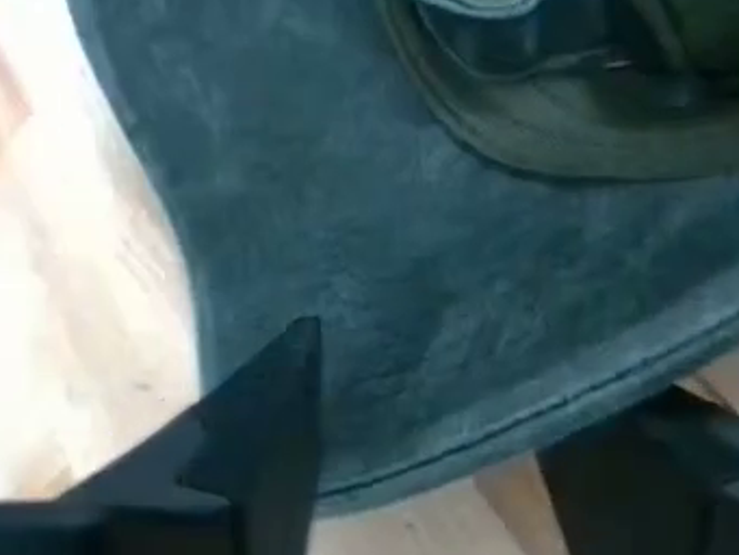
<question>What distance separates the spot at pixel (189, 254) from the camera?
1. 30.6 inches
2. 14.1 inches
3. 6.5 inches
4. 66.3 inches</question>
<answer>3</answer>
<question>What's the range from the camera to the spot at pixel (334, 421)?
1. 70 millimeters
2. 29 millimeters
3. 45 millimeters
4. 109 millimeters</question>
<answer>4</answer>
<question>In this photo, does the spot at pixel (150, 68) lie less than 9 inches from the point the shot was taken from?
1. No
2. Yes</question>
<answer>2</answer>
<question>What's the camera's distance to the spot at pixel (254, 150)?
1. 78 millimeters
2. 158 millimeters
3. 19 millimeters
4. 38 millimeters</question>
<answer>2</answer>
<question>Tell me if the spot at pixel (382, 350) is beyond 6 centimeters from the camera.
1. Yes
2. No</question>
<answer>1</answer>
